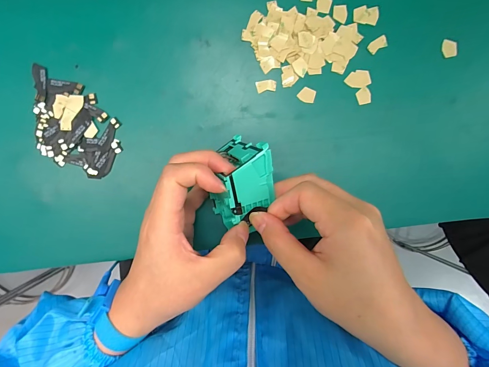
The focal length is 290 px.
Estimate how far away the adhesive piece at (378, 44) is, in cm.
28.6
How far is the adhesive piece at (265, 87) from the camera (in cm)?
28.9
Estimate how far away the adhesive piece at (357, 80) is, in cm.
29.1
